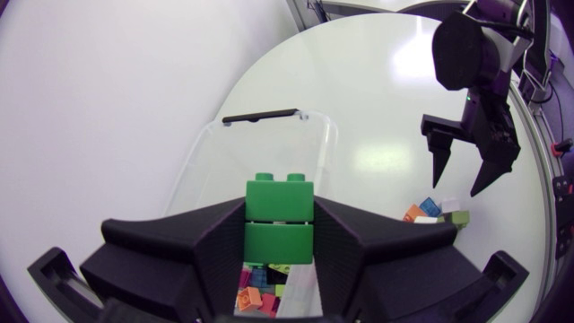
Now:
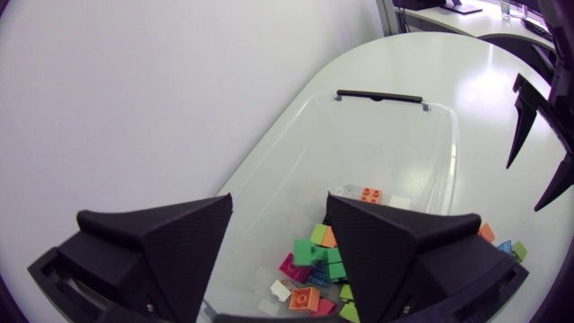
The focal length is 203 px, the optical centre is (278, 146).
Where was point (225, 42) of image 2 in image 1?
[138, 80]
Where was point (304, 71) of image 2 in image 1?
[221, 85]
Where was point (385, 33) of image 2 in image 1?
[299, 29]
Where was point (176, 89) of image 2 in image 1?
[104, 137]
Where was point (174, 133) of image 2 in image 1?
[112, 177]
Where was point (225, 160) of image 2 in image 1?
[163, 189]
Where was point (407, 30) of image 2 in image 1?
[328, 18]
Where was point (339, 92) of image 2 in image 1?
[224, 120]
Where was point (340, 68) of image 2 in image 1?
[255, 74]
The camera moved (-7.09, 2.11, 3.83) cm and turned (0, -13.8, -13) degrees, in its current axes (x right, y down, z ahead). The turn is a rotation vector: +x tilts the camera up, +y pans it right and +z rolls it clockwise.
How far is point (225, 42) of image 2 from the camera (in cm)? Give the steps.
Same point in image 1: (138, 80)
Lens distortion: too large to triangulate
Depth ~ 42.5 cm
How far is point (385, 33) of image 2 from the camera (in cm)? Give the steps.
Same point in image 1: (299, 29)
Lens distortion: too large to triangulate
Depth ~ 70.4 cm
